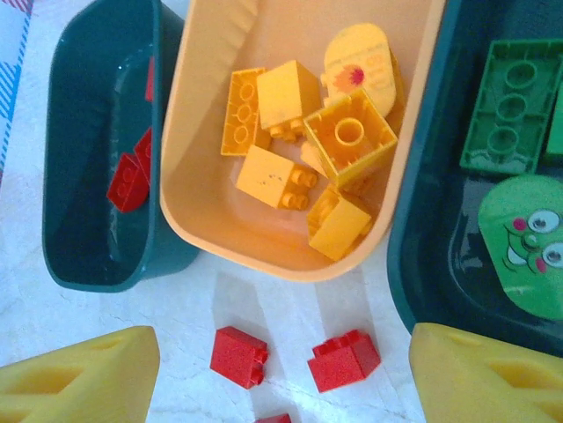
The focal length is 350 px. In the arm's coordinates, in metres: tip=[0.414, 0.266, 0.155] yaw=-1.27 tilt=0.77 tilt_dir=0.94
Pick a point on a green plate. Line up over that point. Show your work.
Green plate: pixel (510, 101)
Going straight down, the gripper lands at: (396, 295)
Error right in the picture ≈ 0.066 m
Error up in the picture ≈ 0.099 m
Picture right, in the arm's axes = (cos(yaw), sin(yaw)) = (cos(-1.27), sin(-1.27)) = (0.296, -0.955)
Picture up, in the arm's axes = (-sin(yaw), cos(yaw)) = (0.955, 0.296)
Move = error right * picture right + error up * picture up = 0.066 * (0.296, -0.955) + 0.099 * (0.955, 0.296) = (0.114, -0.034) m
Goal = tip + move = (0.414, 0.266) + (0.114, -0.034) = (0.528, 0.232) m
Length of the move = sqrt(0.114^2 + (-0.034)^2) = 0.119 m
Already lined up (within 0.02 m)? 0.119 >= 0.02, so no
